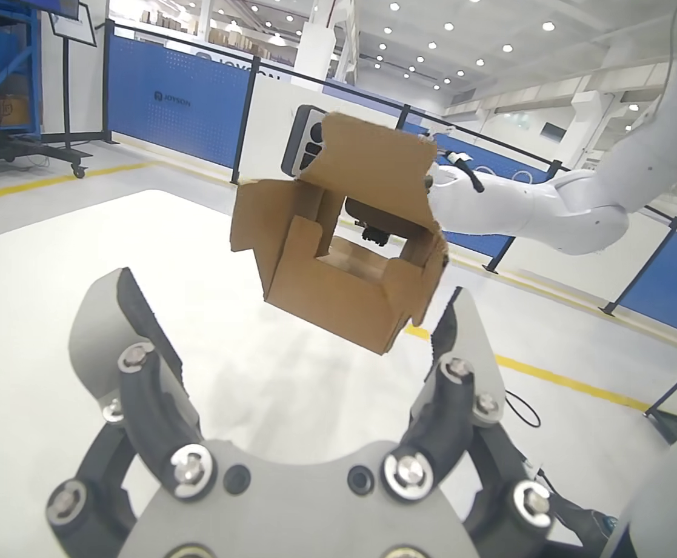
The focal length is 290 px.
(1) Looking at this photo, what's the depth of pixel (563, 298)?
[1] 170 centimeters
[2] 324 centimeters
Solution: 2
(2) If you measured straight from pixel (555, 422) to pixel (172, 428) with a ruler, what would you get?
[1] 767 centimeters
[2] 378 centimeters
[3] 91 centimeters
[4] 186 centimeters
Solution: 4
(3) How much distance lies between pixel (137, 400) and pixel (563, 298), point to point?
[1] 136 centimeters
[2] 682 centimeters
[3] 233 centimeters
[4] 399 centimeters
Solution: 4
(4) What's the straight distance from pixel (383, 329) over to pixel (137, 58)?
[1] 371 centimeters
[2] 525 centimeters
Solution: 1
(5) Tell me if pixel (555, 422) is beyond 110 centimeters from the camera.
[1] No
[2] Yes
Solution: 2
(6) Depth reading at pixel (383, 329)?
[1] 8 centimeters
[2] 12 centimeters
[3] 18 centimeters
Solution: 3
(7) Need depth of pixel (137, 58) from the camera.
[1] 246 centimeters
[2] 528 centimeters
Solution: 1
